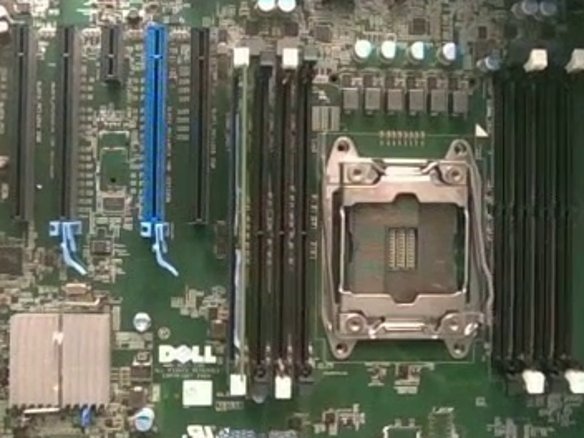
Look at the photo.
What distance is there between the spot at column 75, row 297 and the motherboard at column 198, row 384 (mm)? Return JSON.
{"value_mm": 71}
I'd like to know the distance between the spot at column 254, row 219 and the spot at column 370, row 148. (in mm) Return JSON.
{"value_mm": 66}
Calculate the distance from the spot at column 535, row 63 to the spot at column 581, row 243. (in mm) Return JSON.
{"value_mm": 91}
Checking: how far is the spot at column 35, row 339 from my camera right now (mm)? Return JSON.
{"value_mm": 289}
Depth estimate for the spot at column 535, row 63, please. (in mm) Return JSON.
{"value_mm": 309}
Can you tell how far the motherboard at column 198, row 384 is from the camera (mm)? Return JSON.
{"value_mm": 306}
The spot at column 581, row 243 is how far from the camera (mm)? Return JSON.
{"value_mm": 332}
